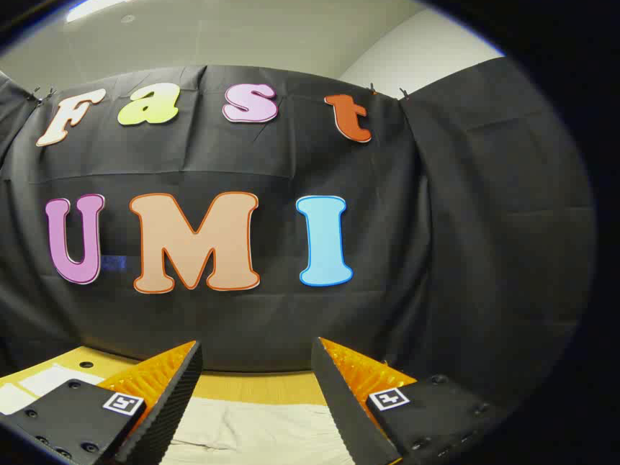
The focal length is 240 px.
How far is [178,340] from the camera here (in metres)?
0.528

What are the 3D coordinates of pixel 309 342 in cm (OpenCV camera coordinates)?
(1.5, 37.9, 63.6)

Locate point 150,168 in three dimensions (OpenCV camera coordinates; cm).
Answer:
(-46.1, -23.3, 54.8)

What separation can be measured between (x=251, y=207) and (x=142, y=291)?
419mm

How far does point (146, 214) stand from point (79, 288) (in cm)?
36.9

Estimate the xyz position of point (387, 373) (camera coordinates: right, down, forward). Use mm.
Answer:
(46, 80, 94)

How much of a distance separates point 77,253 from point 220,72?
970mm

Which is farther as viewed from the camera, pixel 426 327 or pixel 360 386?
pixel 426 327

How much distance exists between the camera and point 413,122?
98.6cm

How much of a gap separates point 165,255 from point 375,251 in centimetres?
64.7

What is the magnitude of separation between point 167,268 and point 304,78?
1.046m

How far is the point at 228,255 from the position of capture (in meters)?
0.592

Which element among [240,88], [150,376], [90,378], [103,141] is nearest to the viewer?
[150,376]

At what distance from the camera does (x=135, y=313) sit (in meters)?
0.490

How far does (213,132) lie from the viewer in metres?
0.641

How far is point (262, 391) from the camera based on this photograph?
495 mm

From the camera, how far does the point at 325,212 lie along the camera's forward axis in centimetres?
71.8

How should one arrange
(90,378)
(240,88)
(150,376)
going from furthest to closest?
1. (240,88)
2. (90,378)
3. (150,376)

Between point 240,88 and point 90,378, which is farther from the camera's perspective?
point 240,88

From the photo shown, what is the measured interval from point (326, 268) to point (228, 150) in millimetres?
507

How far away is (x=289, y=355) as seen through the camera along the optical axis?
2.027 feet

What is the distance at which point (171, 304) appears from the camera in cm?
53.0

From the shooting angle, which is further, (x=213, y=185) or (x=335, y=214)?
(x=335, y=214)
